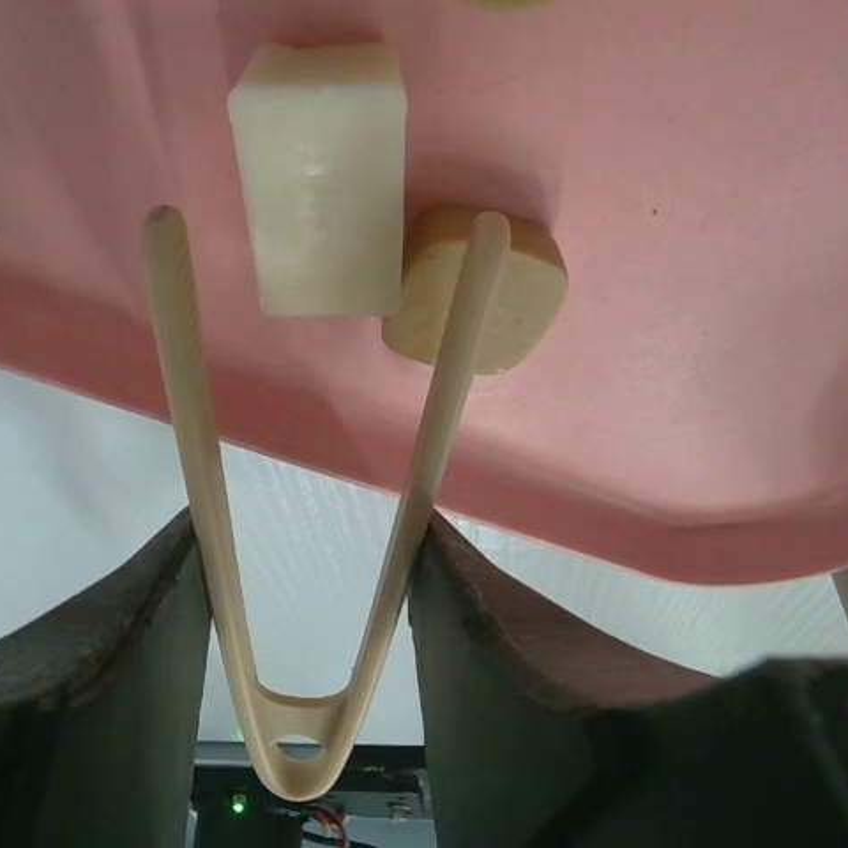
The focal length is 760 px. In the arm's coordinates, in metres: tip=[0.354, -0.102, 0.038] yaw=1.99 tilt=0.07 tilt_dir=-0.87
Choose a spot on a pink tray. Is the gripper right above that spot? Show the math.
Pink tray: pixel (779, 405)
Where the gripper would land: (314, 468)
Offset right in the picture ≈ 0.091 m
Offset up in the picture ≈ 0.014 m
Picture right, in the arm's axes = (cos(yaw), sin(yaw)) = (cos(1.99), sin(1.99)) = (-0.407, 0.913)
Picture up, in the arm's axes = (-sin(yaw), cos(yaw)) = (-0.913, -0.407)
Move = offset right · picture right + offset up · picture up = 0.091 · (-0.407, 0.913) + 0.014 · (-0.913, -0.407) = (-0.050, 0.077) m
Goal = tip + move = (0.354, -0.102) + (-0.050, 0.077) = (0.304, -0.025) m
Length of the move = √((-0.050)² + 0.077²) = 0.092 m
Lined up (within 0.02 m)? 0.092 ≥ 0.02, so no
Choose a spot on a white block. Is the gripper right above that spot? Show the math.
White block: pixel (317, 101)
Where the gripper would land: (314, 468)
Offset right in the picture ≈ 0.001 m
Offset up in the picture ≈ 0.083 m
Picture right, in the arm's axes = (cos(yaw), sin(yaw)) = (cos(1.99), sin(1.99)) = (-0.407, 0.913)
Picture up, in the arm's axes = (-sin(yaw), cos(yaw)) = (-0.913, -0.407)
Move = offset right · picture right + offset up · picture up = 0.001 · (-0.407, 0.913) + 0.083 · (-0.913, -0.407) = (-0.076, -0.033) m
Goal = tip + move = (0.354, -0.102) + (-0.076, -0.033) = (0.278, -0.135) m
Length of the move = √((-0.076)² + (-0.033)²) = 0.083 m
Lined up (within 0.02 m)? 0.083 ≥ 0.02, so no
